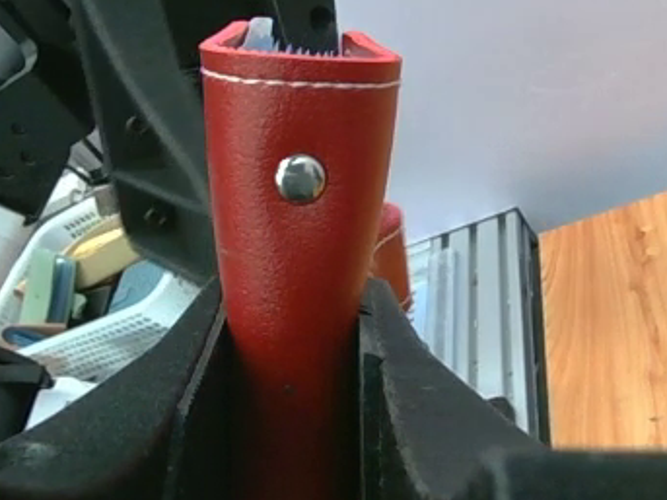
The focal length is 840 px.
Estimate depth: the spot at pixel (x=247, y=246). Approx. 112 millimeters.
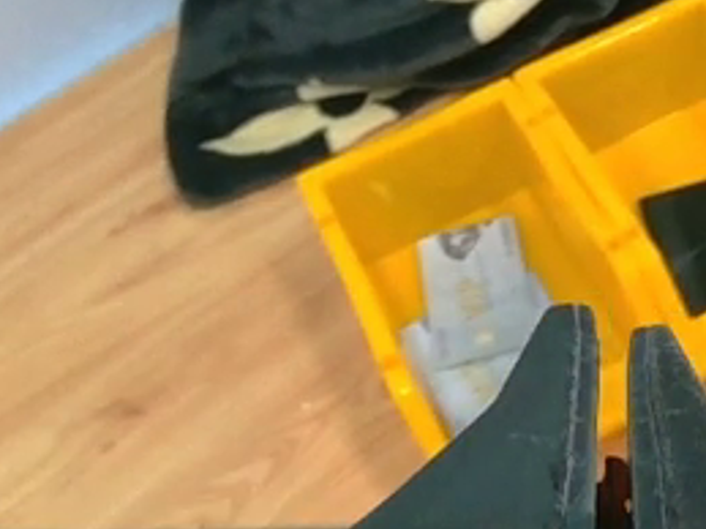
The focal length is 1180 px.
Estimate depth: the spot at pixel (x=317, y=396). Approx. 618 millimeters.
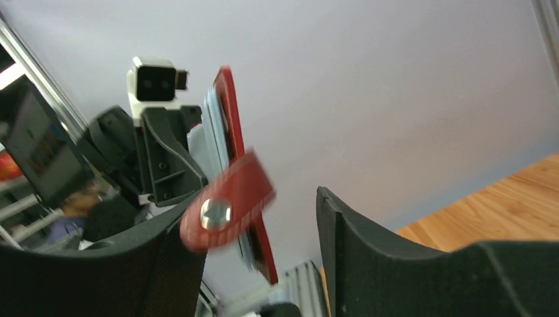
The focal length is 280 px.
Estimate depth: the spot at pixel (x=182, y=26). Approx. 615 millimeters.
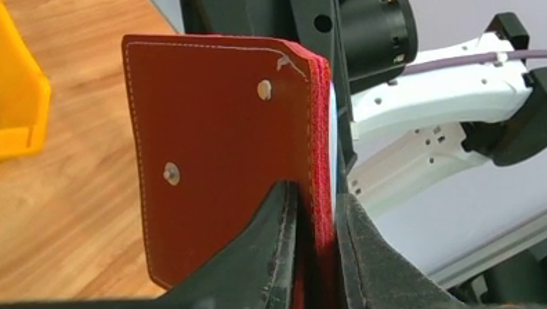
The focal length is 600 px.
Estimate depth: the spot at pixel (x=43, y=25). Approx. 732 millimeters.
